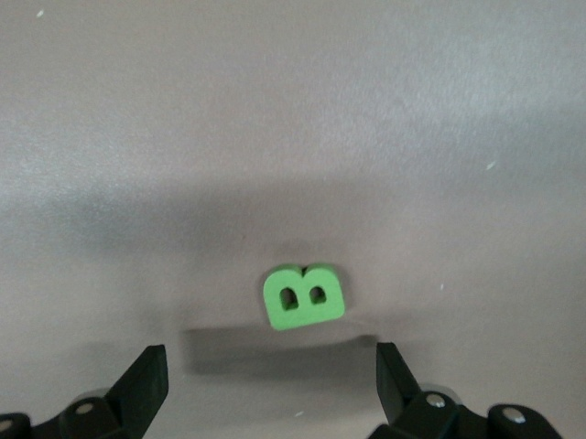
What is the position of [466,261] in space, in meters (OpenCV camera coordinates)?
(0.071, 0.017, 0.146)

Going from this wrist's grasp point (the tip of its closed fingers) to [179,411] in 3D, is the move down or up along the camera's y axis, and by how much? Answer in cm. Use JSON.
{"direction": "down", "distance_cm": 2.8}

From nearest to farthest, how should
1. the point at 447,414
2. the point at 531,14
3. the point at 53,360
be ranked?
the point at 447,414 < the point at 531,14 < the point at 53,360

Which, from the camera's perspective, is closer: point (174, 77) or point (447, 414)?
point (447, 414)

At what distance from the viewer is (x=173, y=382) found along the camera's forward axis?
0.525 feet

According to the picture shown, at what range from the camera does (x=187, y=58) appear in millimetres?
140

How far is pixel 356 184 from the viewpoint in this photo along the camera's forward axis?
5.66 inches

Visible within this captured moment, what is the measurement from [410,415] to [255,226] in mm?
87

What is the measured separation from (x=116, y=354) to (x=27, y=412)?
54mm

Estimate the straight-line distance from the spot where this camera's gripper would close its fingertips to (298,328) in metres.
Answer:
0.020

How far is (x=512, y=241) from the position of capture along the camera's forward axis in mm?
144

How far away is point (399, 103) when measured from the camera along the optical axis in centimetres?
13.9

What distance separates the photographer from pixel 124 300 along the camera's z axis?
0.510 ft

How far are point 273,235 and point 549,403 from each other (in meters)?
0.141

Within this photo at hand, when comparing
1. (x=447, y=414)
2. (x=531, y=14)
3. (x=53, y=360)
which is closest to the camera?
(x=447, y=414)

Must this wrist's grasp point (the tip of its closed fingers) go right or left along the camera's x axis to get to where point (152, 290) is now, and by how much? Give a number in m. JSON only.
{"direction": "left", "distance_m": 0.051}

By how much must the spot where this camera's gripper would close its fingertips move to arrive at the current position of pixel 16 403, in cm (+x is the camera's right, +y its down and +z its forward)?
(-12.0, 2.6, 0.1)

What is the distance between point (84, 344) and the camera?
6.27 inches

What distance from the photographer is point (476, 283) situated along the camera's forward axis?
0.147 m

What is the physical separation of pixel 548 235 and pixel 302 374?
0.119m

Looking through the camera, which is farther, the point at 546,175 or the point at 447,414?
the point at 546,175

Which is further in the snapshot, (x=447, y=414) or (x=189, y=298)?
(x=189, y=298)

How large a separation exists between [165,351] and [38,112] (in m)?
0.112

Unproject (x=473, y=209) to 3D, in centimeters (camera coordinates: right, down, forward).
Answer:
(7.3, -0.4, 14.3)

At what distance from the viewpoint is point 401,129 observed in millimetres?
140

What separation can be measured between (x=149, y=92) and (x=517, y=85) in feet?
0.475

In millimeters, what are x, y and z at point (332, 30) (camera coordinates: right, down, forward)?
(15, -73, 136)
